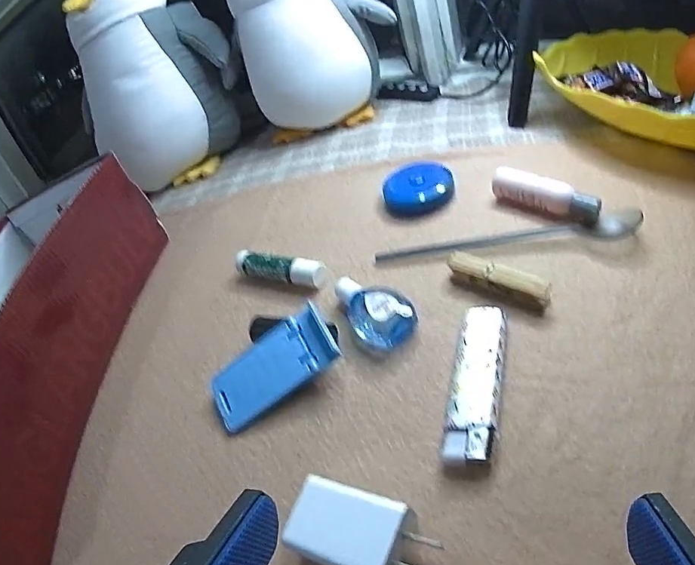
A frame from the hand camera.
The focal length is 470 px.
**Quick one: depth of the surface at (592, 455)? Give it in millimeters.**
167 millimeters

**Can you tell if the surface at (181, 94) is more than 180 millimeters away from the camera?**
Yes

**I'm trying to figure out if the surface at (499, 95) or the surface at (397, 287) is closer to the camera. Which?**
The surface at (397, 287)

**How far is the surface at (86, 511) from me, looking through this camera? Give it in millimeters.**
237 millimeters

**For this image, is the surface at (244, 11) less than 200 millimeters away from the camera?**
No

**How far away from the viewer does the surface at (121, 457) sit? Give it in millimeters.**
255 millimeters

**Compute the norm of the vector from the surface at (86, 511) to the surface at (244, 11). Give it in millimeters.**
416 millimeters

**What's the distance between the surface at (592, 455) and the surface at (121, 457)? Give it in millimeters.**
267 millimeters

